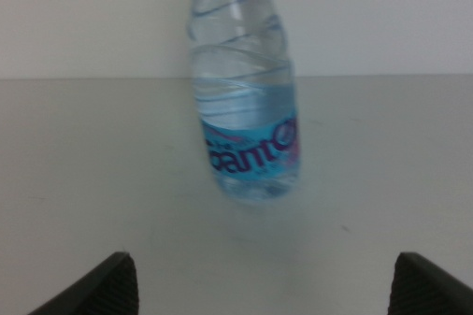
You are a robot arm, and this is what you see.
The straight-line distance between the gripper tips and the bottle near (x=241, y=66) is 6 inches.
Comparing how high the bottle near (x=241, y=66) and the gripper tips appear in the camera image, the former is higher.
